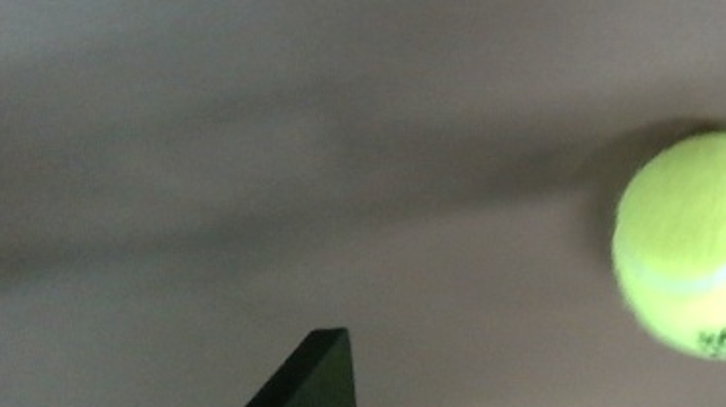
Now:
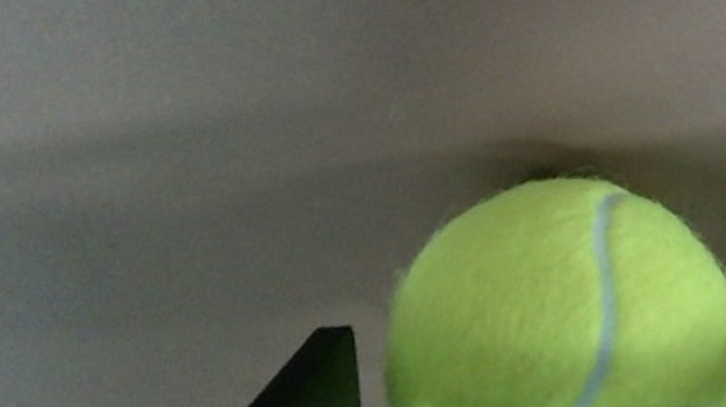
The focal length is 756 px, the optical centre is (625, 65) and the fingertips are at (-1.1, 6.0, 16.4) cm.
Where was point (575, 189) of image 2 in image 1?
[723, 136]
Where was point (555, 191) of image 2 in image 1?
[712, 138]
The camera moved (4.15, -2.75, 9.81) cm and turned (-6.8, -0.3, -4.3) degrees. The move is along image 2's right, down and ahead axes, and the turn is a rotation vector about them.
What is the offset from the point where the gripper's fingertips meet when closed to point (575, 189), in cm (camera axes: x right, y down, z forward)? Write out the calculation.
Match in image 1: (723, 136)
Lens distortion: small
With the camera's turn undone = (723, 136) rotated by (6.8, 0.3, 4.3) degrees = (724, 53)
Shift in x = 724 - 575 = 149 px
Pixels from centre = 724 - 625 = 99 px
Depth = (focal length * move right - pixels from centre * move ahead) / shift = (756 * 4.15 - 99 * 9.81) / 149 = (3137.4 - 971.19) / 149 = 2166.21 / 149 = 14.5 cm
Right of the camera = (x - centre x) * depth / focal length = (575 - 625) * 14.5 / 756 = -1.0 cm
Down from the camera = (y - centre y) * depth / focal length = (189 - 65) * 14.5 / 756 = 2.4 cm
From the fingertips = (right, down, depth) - fingertips = (-1.0, 2.4, 14.5) - (-1.1, 6.0, 16.4) = (0.1, -3.6, -1.9) cm
Between the fingers? no
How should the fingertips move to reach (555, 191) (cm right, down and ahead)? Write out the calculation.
Match in image 1: (712, 138)
Lens distortion: small
With the camera's turn undone = (712, 138) rotated by (6.8, 0.3, 4.3) degrees = (713, 55)
Shift in x = 713 - 555 = 158 px
Pixels from centre = 713 - 625 = 88 px
Depth = (focal length * move right - pixels from centre * move ahead) / shift = (756 * 4.15 - 88 * 9.81) / 158 = (3137.4 - 863.28) / 158 = 2274.12 / 158 = 14.4 cm
Right of the camera = (x - centre x) * depth / focal length = (555 - 625) * 14.4 / 756 = -1.3 cm
Down from the camera = (y - centre y) * depth / focal length = (191 - 65) * 14.4 / 756 = 2.4 cm
From the fingertips = (right, down, depth) - fingertips = (-1.3, 2.4, 14.4) - (-1.1, 6.0, 16.4) = (-0.2, -3.6, -2.0) cm
Between the fingers? no
